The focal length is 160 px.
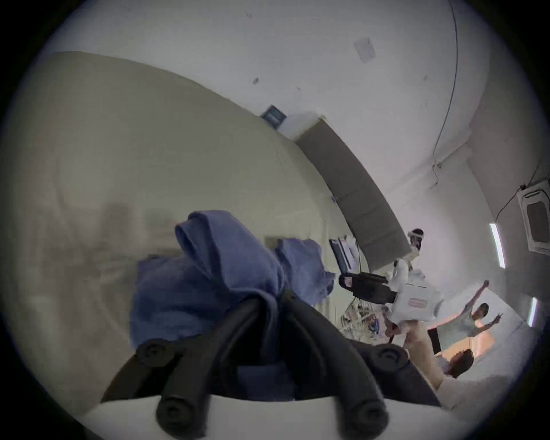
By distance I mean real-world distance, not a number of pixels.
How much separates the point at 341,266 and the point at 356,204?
0.452m

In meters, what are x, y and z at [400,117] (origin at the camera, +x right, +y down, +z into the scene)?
(1.576, -1.300, 1.358)

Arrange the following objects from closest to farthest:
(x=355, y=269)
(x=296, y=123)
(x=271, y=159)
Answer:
1. (x=271, y=159)
2. (x=355, y=269)
3. (x=296, y=123)

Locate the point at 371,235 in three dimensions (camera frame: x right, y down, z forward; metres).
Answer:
(0.547, 0.086, 0.816)

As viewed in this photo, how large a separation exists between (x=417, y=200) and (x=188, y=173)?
5699mm

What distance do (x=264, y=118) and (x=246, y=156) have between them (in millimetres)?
746

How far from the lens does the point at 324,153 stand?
3.402ft

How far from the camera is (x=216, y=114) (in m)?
0.497

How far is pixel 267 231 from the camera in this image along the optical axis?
0.369 meters

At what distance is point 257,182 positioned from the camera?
44.4 cm

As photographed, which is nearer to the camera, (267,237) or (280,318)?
(280,318)

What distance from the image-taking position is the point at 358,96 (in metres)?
1.011

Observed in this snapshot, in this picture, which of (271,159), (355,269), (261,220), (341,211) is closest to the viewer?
(261,220)

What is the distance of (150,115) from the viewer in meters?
0.252

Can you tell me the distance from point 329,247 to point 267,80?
1000 mm

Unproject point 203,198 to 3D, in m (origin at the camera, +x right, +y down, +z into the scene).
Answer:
(-0.130, -0.040, 0.275)

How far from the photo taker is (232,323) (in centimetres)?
6.7

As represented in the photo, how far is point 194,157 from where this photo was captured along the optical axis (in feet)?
1.008

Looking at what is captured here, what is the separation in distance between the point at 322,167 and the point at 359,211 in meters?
0.390

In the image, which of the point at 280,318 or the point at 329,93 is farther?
the point at 329,93

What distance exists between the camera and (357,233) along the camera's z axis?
0.862 metres

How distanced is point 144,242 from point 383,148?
8.814ft

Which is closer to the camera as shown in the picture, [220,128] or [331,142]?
[220,128]
